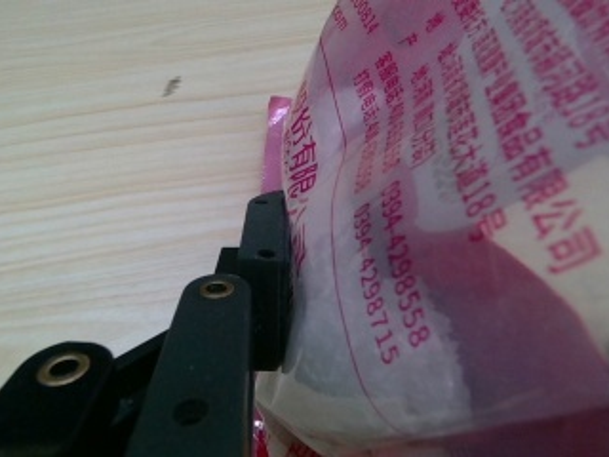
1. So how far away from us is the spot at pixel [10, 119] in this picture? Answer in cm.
19.2 cm
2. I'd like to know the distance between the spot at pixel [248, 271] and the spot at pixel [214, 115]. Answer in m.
0.132 m
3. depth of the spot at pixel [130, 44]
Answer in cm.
22.5 cm
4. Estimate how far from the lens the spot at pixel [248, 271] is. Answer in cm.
8.6 cm
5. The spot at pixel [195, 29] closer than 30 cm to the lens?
Yes
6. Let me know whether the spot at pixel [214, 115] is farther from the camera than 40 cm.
No
